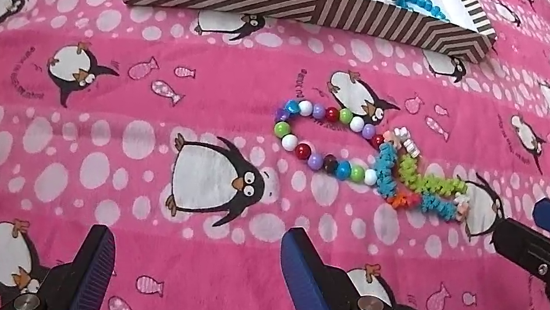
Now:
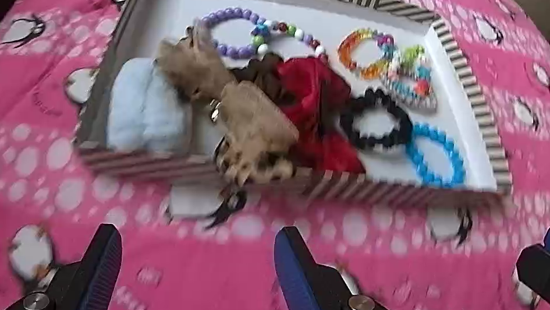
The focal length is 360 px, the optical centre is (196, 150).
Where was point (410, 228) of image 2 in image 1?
[410, 59]
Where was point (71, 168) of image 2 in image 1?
[108, 4]
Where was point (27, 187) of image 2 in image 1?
[68, 18]
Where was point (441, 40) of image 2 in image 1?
out of view
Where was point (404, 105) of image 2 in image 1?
out of view
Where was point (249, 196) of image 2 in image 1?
[268, 19]
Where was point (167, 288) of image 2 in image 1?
[202, 80]
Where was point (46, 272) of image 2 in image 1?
[86, 75]
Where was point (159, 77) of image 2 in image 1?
out of view
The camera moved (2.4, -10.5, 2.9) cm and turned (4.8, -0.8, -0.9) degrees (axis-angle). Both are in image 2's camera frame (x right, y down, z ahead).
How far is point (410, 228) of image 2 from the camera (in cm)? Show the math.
Match in image 1: (410, 59)
Lens distortion: too large to triangulate
Depth by eye: about 22.0 cm
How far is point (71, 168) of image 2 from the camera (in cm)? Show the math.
Match in image 1: (108, 4)
Lens distortion: too large to triangulate
Depth by eye: about 23.8 cm
